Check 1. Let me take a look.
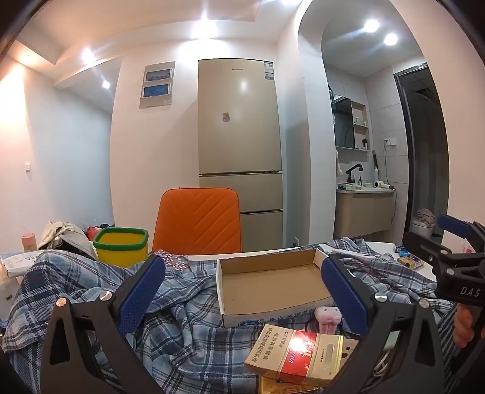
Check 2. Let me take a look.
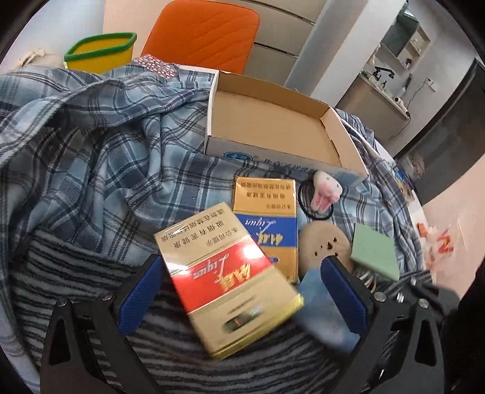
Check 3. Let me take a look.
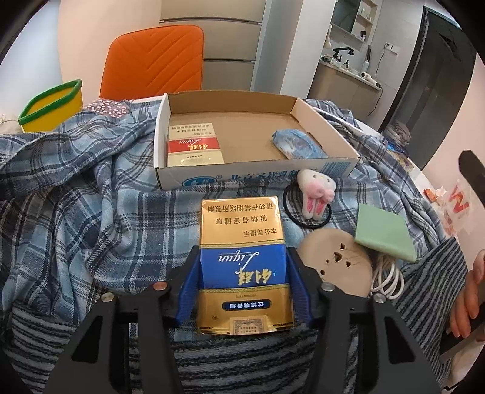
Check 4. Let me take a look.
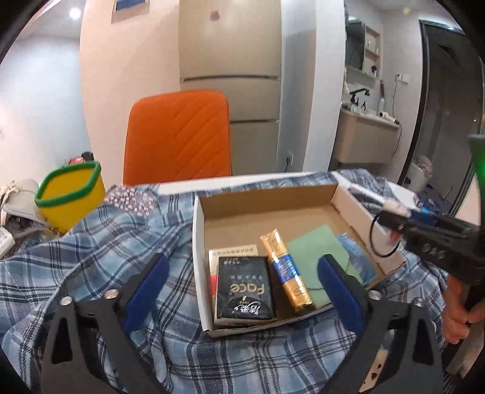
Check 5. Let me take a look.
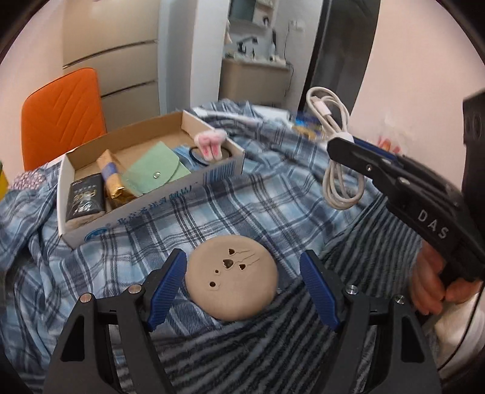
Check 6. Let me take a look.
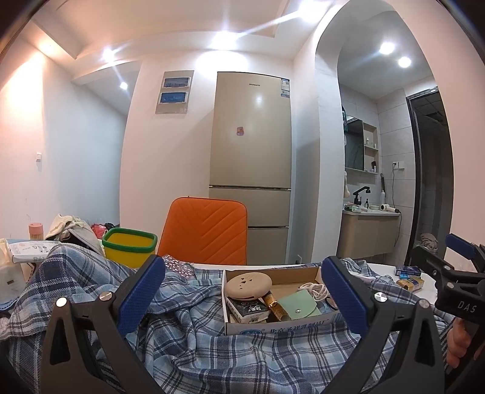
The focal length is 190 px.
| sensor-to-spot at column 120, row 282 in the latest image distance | 18.6 cm |
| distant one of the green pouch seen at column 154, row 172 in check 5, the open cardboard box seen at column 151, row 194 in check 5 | the green pouch |
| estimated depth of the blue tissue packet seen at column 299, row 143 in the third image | 21.8 cm |
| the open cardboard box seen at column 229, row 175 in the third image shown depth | 16.5 cm |
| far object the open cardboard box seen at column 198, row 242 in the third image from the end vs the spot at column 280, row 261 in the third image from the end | the open cardboard box seen at column 198, row 242 in the third image from the end |
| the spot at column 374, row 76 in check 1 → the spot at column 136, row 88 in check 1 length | 271.7 cm |
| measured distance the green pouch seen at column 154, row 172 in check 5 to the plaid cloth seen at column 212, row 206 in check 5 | 8.5 cm |
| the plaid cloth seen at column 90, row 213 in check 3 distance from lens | 13.6 cm |
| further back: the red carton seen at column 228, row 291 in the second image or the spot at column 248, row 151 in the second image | the spot at column 248, row 151 in the second image |
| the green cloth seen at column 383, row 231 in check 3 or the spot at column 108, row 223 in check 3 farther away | the green cloth seen at column 383, row 231 in check 3 |
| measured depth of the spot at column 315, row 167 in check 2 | 21.2 cm |
